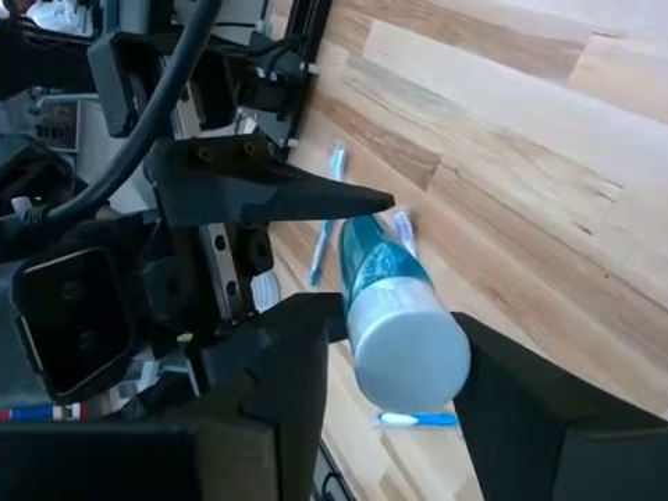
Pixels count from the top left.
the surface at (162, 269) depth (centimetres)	17.4
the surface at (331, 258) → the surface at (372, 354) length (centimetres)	50.2
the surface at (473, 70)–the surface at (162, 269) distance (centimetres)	33.9
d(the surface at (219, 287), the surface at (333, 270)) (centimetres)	39.5
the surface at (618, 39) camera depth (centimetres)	29.9
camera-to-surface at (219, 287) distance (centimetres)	19.2
